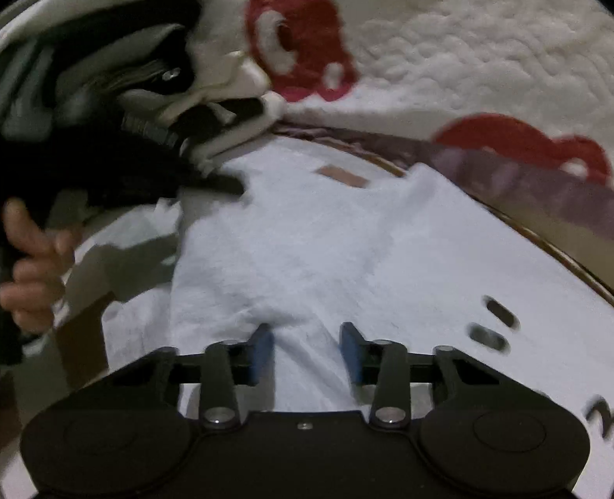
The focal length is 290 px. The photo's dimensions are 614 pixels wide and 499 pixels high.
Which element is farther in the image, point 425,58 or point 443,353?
point 425,58

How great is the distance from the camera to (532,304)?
0.572 ft

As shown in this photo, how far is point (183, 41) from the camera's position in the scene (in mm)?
218

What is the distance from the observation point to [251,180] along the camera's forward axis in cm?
30.7

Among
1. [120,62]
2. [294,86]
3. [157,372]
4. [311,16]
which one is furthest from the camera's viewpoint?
[294,86]

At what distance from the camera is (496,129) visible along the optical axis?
0.212 metres

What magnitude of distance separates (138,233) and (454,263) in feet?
0.954

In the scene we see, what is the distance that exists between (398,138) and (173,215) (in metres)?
0.261

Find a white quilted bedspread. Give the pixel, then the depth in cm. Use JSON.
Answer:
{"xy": [481, 65], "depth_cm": 18.9}

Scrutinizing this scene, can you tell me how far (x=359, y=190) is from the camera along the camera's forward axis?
0.873 ft

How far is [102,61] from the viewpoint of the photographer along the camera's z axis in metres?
0.178

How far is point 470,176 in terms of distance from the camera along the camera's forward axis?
0.852 ft

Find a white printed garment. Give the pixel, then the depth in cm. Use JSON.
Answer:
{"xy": [345, 249], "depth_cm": 21.5}

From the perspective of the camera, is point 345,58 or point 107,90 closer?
point 107,90

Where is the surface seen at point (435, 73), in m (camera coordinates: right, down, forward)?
(0.128, -0.178, 0.229)

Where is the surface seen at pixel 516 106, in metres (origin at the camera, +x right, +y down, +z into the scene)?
(0.187, -0.132, 0.184)

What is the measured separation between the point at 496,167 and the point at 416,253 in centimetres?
13.3

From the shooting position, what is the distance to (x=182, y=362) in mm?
80

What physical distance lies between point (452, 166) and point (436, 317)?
0.591ft
